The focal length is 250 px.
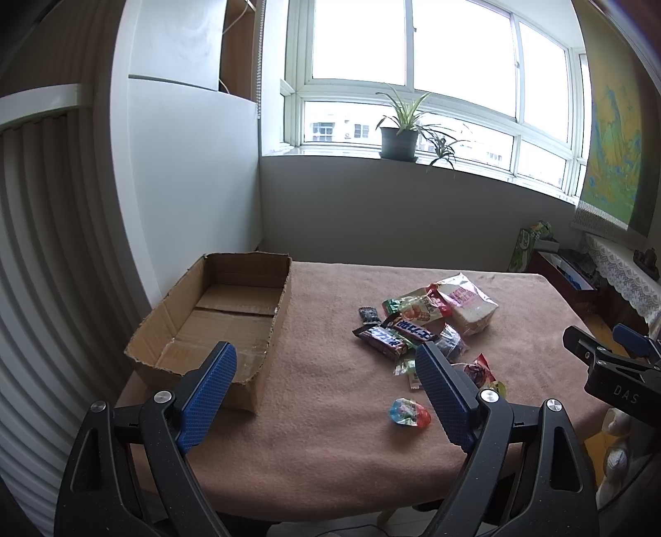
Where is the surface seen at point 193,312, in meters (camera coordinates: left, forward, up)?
(0.218, 0.374, -0.062)

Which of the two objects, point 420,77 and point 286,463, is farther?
point 420,77

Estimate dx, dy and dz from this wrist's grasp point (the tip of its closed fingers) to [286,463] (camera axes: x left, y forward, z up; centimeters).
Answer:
(3.7, 5.9, -14.4)

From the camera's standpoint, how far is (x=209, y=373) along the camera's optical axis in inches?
3.36

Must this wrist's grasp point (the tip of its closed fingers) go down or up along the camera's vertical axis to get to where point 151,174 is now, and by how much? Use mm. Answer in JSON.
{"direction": "up", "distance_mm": 187}

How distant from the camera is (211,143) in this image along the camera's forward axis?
0.473 m

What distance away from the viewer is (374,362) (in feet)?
1.008

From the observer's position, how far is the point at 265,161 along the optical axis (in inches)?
32.44

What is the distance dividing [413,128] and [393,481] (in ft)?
3.088

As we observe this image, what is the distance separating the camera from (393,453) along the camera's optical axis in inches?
7.84

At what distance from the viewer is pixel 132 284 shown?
300mm

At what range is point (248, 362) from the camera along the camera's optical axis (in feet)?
0.970

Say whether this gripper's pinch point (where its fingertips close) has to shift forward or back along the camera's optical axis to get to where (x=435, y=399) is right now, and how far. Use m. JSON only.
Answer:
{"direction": "back", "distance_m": 0.046}

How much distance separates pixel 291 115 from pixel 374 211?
0.946 m

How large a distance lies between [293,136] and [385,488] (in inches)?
64.82

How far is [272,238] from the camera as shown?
0.969 metres

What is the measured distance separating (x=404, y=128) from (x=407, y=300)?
0.623m

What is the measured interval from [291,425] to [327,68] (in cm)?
174.8

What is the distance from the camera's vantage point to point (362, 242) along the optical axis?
37.81 inches

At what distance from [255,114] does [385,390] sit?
33.78 inches

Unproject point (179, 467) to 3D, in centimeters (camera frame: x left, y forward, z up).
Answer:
(3.7, 4.2, -4.9)

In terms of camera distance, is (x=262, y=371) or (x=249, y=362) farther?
(x=249, y=362)

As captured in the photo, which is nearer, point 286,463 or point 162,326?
point 286,463

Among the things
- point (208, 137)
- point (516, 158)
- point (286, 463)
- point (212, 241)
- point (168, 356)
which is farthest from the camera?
point (516, 158)

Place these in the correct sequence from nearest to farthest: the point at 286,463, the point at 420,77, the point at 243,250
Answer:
the point at 286,463
the point at 243,250
the point at 420,77

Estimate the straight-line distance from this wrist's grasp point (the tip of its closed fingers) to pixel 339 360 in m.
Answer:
0.193

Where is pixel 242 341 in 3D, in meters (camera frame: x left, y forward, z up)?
(0.114, 0.327, -0.092)
